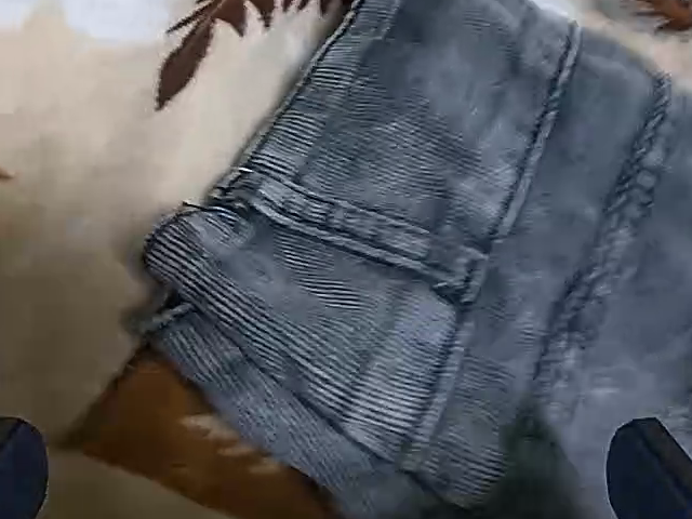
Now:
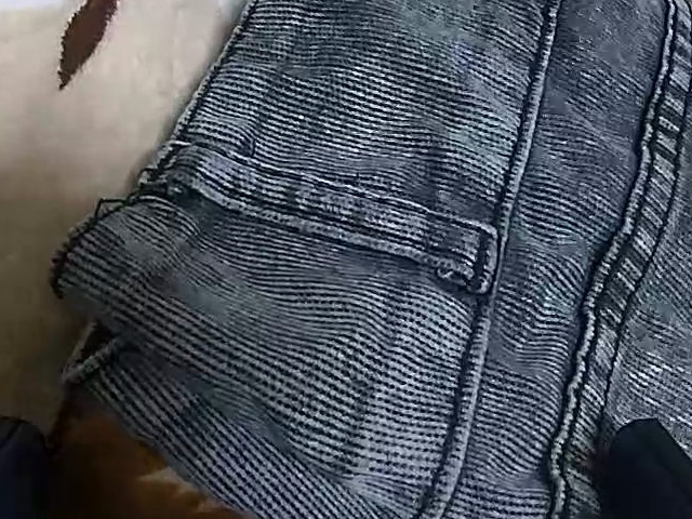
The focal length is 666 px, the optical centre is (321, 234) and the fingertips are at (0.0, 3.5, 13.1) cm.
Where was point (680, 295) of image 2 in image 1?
[629, 337]
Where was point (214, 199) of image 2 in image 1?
[269, 215]
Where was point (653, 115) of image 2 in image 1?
[626, 187]
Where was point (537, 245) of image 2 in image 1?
[519, 275]
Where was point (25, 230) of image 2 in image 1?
[117, 214]
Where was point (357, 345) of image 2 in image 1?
[364, 324]
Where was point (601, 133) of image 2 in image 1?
[580, 197]
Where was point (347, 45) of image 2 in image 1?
[385, 105]
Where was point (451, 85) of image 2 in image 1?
[464, 144]
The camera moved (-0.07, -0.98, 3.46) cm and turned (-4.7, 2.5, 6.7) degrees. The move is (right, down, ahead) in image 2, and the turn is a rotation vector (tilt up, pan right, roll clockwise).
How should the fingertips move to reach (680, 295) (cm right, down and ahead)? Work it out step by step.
In image 1: (629, 337)
Lens distortion: too large to triangulate
Depth ≈ 12.6 cm
Right of the camera ≈ 7.6 cm
Down from the camera ≈ 1.3 cm
From the fingertips = (right, down, depth) − fingertips = (7.6, 1.3, 12.6) − (0.0, 3.5, 13.1) = (7.6, -2.2, -0.5) cm
Between the fingers? no
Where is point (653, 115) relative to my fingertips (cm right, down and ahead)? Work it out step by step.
In image 1: (626, 187)
Lens distortion: too large to triangulate
Depth ≈ 13.8 cm
Right of the camera ≈ 7.6 cm
Down from the camera ≈ -2.8 cm
From the fingertips = (right, down, depth) − fingertips = (7.6, -2.8, 13.8) − (0.0, 3.5, 13.1) = (7.6, -6.3, 0.7) cm
Between the fingers? no
